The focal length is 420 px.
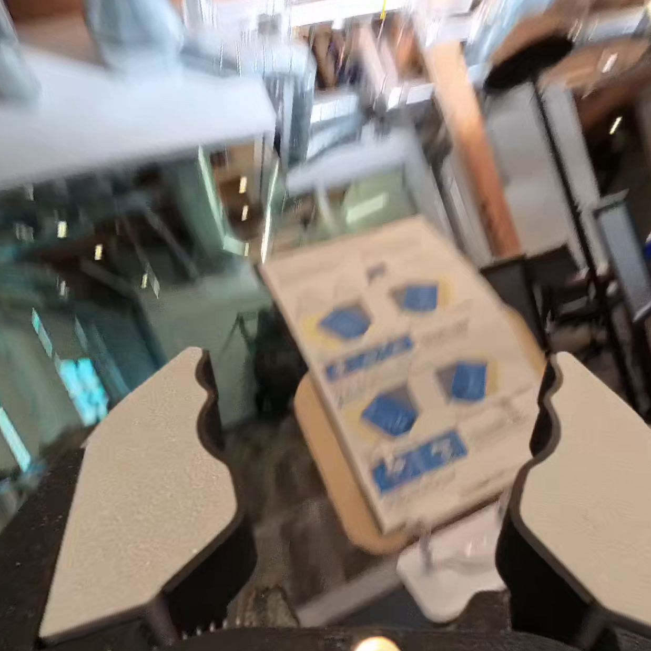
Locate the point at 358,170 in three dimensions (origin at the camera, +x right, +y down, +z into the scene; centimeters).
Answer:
(37.7, -146.4, 427.6)

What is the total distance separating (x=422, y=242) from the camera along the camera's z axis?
0.679 meters

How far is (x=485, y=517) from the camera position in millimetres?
629

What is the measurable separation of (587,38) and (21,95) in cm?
418.0

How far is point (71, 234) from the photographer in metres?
4.390

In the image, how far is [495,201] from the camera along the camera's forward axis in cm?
307.0

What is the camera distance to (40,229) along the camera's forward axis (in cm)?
413.0

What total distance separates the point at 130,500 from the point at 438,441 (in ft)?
1.566

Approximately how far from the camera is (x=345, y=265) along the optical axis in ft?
2.138

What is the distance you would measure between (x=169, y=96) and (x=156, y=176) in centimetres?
157.6

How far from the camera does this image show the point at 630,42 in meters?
4.182

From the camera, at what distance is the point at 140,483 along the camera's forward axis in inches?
3.13

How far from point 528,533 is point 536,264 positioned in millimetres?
3930

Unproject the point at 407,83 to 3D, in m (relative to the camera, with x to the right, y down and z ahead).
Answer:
(0.648, -1.749, 3.275)

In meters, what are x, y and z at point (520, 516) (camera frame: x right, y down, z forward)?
(0.034, 0.033, 0.065)

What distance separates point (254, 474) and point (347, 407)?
396.1 centimetres

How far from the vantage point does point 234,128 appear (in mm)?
2842

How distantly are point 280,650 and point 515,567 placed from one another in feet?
0.135
